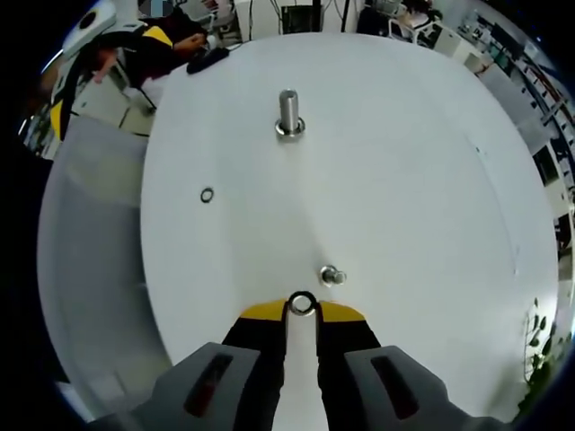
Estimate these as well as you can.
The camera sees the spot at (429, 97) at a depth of twenty-six centimetres.
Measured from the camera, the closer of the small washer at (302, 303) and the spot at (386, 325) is the small washer at (302, 303).
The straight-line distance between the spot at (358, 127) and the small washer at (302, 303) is twenty-two centimetres.
